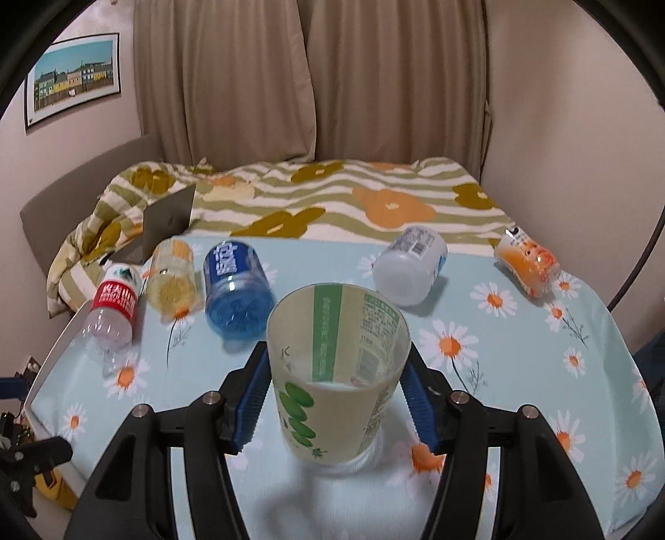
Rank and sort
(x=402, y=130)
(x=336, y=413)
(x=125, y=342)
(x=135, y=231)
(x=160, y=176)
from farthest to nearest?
1. (x=402, y=130)
2. (x=160, y=176)
3. (x=135, y=231)
4. (x=125, y=342)
5. (x=336, y=413)

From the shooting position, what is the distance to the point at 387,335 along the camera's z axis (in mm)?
114

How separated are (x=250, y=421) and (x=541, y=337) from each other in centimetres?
28.9

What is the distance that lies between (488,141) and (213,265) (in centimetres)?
148.4

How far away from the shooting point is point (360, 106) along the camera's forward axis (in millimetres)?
1169

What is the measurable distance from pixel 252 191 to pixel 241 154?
61.5 cm

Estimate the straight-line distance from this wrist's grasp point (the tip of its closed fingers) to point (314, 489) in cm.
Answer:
10.2

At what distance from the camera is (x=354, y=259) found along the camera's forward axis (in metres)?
0.318

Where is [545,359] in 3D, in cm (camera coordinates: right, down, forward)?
(21.9, 7.8, 18.6)

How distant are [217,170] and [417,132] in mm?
1316

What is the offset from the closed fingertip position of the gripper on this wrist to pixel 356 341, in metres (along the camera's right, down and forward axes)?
(0.011, -0.008, -0.005)

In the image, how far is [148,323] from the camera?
244 millimetres

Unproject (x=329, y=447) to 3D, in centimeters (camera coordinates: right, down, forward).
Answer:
(-0.2, 8.0, 10.6)

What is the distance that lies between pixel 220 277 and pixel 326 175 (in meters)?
0.970

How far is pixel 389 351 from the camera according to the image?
11.2cm

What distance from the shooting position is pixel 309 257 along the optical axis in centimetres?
32.5

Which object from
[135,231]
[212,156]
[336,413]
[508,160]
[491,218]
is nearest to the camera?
[336,413]

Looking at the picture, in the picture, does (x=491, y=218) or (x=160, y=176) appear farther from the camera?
(x=160, y=176)

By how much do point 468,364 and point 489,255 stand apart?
361 mm

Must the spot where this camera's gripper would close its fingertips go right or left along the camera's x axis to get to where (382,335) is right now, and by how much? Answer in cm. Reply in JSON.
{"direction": "right", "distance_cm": 2.2}

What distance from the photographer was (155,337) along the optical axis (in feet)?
0.754

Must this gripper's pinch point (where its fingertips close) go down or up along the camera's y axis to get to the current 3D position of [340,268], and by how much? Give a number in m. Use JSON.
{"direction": "up", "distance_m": 0.053}

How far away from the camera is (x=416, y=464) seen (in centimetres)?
13.8

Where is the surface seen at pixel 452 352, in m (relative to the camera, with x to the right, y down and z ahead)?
(0.109, 0.064, 0.209)

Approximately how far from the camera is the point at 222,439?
0.193 feet

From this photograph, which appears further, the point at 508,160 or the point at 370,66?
the point at 370,66

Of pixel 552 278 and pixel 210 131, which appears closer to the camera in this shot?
pixel 552 278
